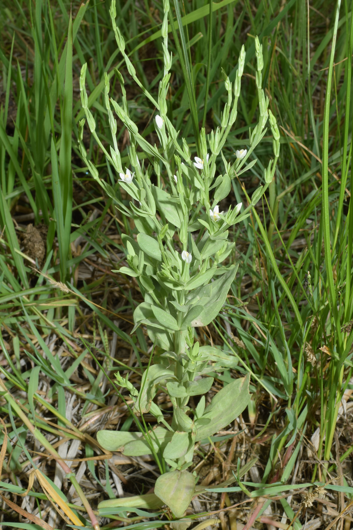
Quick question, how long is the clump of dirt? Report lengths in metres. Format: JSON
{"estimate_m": 0.030}
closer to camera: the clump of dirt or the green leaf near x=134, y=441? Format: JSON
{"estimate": "green leaf"}
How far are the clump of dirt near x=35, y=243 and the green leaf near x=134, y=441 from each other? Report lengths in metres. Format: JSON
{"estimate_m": 0.162}
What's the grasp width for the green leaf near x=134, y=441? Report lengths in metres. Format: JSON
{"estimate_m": 0.013}
